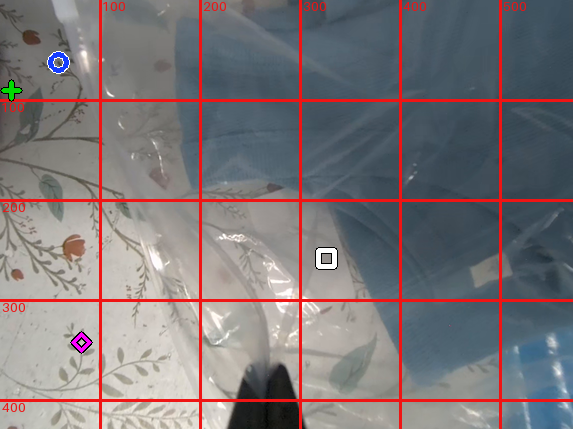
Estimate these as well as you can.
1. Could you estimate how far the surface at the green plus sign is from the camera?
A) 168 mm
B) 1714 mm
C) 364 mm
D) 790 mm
A
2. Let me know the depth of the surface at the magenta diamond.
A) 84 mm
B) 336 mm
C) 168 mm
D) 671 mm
C
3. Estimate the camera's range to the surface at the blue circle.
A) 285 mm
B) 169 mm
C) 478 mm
B
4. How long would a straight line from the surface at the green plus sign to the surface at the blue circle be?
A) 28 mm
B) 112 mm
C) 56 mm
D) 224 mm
A
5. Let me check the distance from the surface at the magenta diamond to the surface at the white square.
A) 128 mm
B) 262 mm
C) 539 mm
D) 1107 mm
A
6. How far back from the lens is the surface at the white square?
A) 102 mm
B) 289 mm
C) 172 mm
C
